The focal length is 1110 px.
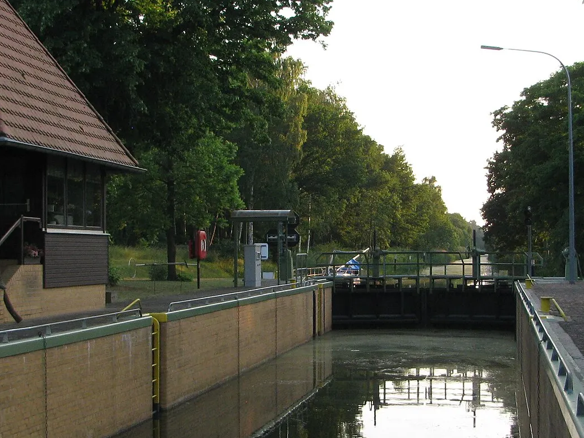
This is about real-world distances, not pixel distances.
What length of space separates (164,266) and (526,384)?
28.2 meters

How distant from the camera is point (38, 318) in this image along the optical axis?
772 inches

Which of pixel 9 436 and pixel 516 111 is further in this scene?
pixel 516 111

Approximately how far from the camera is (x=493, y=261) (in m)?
44.1

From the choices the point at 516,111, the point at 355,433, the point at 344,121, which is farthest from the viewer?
the point at 344,121

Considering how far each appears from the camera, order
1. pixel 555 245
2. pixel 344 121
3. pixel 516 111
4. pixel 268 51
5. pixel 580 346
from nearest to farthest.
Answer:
1. pixel 580 346
2. pixel 268 51
3. pixel 555 245
4. pixel 516 111
5. pixel 344 121

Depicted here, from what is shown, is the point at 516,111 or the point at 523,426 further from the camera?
the point at 516,111

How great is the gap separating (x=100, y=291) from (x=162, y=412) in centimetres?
531

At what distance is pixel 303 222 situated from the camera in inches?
3003

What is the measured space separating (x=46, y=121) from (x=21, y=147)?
163 centimetres

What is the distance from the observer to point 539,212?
5489 cm

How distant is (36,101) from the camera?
2031cm

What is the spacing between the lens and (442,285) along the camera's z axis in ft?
140

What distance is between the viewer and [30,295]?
1969 centimetres

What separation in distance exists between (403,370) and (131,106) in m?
9.50

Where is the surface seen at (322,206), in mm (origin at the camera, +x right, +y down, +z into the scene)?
(2110, -892, 77230)

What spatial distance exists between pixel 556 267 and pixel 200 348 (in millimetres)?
32862

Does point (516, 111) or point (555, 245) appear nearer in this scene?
point (555, 245)

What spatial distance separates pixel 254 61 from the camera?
30444 millimetres

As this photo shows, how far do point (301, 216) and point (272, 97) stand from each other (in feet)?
149

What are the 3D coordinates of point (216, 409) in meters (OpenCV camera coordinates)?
(-1.32, 3.36, 19.43)

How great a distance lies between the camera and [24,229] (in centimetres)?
2001

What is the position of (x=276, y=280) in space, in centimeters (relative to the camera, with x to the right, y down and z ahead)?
(-52, 212, 3831)
